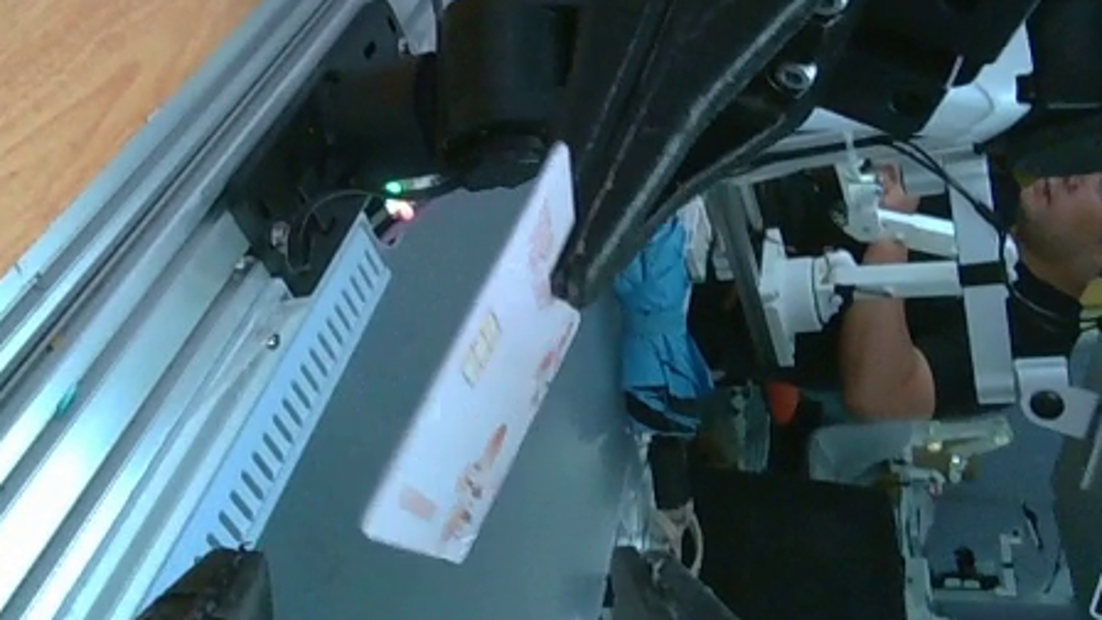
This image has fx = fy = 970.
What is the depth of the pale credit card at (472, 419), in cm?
14.1
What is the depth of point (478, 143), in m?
0.438
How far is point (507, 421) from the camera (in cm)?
14.4
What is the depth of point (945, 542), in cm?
341.6
